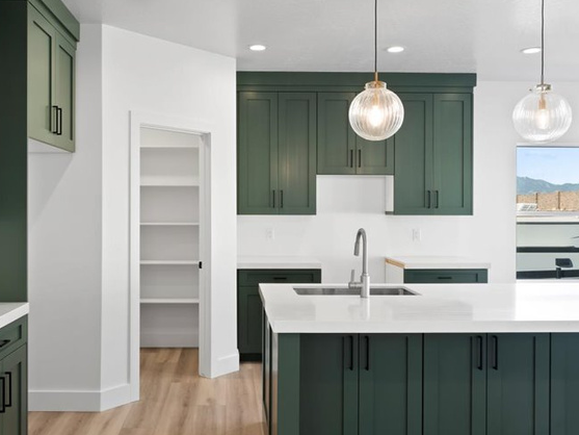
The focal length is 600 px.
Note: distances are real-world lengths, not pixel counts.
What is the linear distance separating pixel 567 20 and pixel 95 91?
3171 millimetres

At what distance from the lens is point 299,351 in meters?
2.80

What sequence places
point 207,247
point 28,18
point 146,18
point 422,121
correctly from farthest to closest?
point 422,121, point 207,247, point 146,18, point 28,18

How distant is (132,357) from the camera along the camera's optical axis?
418 cm

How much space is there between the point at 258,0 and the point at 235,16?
1.11 feet

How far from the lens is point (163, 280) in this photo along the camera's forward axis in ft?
19.2

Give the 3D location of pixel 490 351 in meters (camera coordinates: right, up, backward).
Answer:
(0.98, -0.65, -3.01)

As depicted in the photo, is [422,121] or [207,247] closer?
[207,247]

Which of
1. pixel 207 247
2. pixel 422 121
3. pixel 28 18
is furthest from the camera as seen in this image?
pixel 422 121

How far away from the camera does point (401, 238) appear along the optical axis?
6067 millimetres

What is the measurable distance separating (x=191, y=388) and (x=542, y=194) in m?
4.01

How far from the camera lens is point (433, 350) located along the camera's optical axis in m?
2.98

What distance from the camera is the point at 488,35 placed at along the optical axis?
443 cm

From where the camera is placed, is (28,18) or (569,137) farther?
(569,137)

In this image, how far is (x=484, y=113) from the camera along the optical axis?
606 cm

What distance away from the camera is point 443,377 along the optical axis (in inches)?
118

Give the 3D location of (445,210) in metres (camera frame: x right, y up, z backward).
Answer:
(1.46, 0.07, -5.76)

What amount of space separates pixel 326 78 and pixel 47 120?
2.94 meters

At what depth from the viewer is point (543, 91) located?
10.8 ft

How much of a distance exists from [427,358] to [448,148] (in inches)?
125

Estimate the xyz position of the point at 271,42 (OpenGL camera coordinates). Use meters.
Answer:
(-0.14, 1.33, -4.51)

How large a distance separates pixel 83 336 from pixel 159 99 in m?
1.77

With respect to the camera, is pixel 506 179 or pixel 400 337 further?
pixel 506 179
